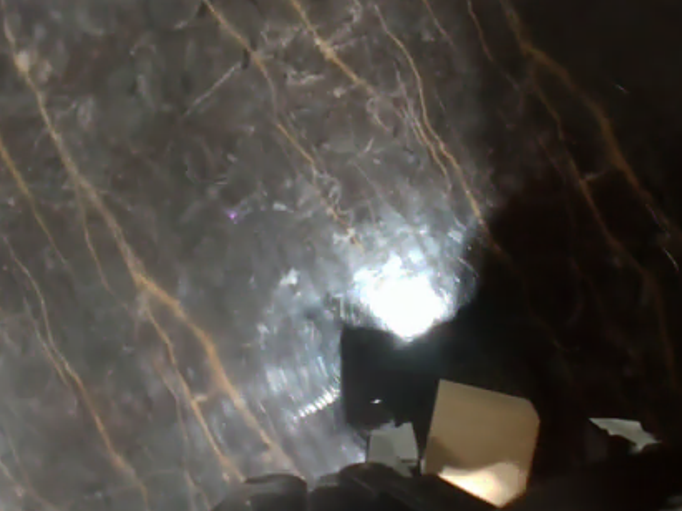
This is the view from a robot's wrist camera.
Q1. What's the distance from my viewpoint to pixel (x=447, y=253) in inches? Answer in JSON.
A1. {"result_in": 9.5}

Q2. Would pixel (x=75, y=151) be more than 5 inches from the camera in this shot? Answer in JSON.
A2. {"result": true}

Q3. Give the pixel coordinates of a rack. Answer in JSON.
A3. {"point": null}

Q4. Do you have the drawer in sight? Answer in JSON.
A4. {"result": false}

